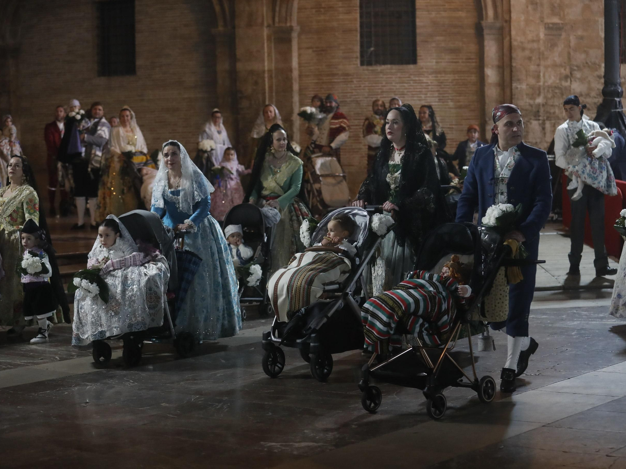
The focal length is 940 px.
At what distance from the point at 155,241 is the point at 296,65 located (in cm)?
1190

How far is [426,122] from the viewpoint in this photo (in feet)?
49.7

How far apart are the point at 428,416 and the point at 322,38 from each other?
47.6 ft

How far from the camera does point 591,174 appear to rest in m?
10.6

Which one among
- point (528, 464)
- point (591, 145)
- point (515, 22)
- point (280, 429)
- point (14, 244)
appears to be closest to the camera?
point (528, 464)

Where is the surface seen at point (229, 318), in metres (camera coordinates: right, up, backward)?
(-0.71, -0.71, -7.93)

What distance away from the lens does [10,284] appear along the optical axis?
8722 millimetres

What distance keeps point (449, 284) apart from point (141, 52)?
15.5 m

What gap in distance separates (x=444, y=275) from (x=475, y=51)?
13882 mm

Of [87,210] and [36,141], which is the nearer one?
[87,210]

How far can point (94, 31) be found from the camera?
20.2 metres

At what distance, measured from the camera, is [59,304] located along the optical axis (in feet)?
28.5

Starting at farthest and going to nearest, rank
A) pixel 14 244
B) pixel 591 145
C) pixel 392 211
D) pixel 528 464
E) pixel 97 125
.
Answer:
pixel 97 125, pixel 591 145, pixel 14 244, pixel 392 211, pixel 528 464

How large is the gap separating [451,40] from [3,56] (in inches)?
374

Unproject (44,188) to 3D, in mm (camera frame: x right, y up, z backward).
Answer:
(-5645, 964, -19852)

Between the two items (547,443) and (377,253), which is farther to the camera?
(377,253)

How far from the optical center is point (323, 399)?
5.82 m

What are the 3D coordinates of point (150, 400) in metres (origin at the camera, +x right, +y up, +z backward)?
(-1.03, -1.05, -5.95)

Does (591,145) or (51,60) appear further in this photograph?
(51,60)

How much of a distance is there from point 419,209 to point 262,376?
1.65 metres

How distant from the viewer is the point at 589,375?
619 centimetres

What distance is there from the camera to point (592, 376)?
6.14 meters

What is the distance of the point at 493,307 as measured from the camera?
5.88 metres
